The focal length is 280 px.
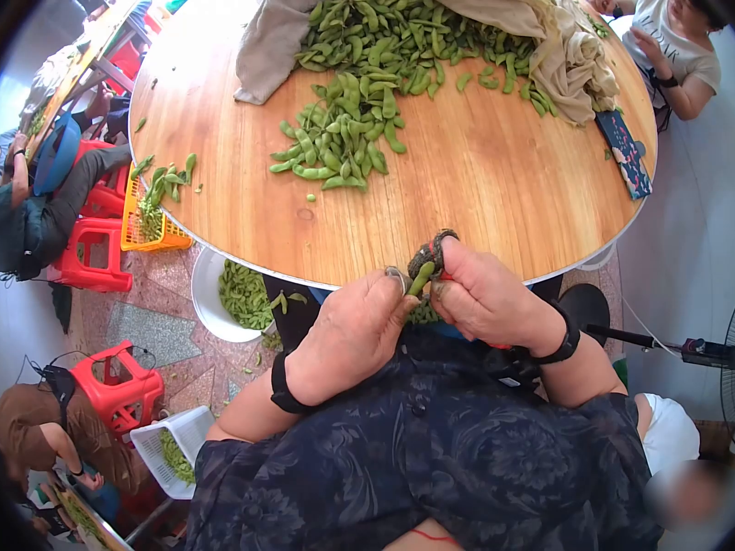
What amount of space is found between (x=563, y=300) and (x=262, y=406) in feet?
3.911

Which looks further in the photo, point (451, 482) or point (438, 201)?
point (438, 201)

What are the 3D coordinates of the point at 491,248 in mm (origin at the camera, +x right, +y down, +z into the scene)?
(136, -30, 288)

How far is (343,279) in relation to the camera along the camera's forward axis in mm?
294

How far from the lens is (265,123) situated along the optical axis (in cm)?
30.5

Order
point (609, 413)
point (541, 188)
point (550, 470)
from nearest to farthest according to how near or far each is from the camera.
point (550, 470)
point (609, 413)
point (541, 188)

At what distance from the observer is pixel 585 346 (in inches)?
8.56

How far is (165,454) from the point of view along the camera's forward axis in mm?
871

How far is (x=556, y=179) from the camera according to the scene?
0.287m

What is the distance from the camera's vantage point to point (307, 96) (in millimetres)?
303

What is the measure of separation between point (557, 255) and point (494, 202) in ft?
0.341

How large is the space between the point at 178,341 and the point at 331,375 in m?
1.244

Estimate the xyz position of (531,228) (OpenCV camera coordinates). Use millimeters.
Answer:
(191, -56, 287)

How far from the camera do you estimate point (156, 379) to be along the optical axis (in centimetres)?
104.7

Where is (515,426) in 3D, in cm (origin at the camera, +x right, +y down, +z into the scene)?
(12.4, 12.8, 18.9)

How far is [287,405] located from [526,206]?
1.101ft

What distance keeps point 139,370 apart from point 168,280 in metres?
0.482

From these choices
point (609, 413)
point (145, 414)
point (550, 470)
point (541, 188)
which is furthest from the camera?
point (145, 414)

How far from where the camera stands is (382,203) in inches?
11.64

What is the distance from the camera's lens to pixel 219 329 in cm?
68.7

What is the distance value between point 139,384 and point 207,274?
2.618ft

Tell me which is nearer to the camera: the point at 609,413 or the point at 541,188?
the point at 609,413
